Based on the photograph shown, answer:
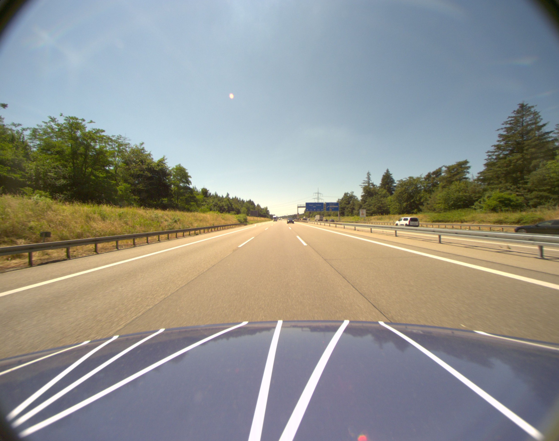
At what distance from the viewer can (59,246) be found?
859 cm

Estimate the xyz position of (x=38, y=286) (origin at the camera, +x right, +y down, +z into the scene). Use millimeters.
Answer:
(-6720, 1780, 5454)

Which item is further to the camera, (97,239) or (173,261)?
(97,239)

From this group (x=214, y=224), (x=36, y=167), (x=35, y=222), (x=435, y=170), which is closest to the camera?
(x=35, y=222)

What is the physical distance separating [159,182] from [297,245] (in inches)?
1697

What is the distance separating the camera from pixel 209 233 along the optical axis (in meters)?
25.3

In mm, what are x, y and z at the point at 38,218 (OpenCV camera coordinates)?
(-13476, -212, 10944)

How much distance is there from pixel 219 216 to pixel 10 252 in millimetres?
35865

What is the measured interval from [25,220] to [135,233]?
5.74 m

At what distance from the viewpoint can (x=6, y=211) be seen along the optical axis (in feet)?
32.4

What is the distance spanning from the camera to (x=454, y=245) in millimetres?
10540

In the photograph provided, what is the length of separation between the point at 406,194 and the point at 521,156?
94.1 ft

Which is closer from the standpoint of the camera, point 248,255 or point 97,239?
point 248,255

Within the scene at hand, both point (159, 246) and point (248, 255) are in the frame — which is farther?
point (159, 246)

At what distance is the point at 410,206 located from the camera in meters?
66.3

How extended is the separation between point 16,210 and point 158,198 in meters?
35.7

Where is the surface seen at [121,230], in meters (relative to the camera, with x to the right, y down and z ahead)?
(-11.84, 0.60, 14.65)

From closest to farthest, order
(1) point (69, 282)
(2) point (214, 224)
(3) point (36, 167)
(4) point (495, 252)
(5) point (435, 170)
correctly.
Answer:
(1) point (69, 282)
(4) point (495, 252)
(3) point (36, 167)
(2) point (214, 224)
(5) point (435, 170)

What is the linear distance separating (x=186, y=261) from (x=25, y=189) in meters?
20.7

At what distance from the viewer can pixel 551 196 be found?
3099cm

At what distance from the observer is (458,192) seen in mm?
43950

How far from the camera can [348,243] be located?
39.1 feet

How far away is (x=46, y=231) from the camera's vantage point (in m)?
10.1
